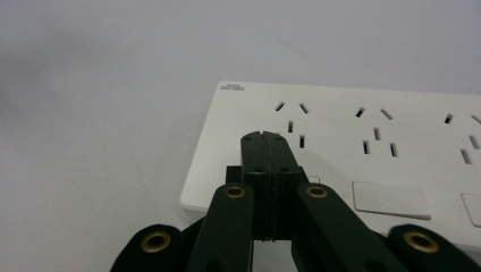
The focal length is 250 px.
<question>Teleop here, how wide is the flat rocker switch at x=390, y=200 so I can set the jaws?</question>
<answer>0.6 inches</answer>
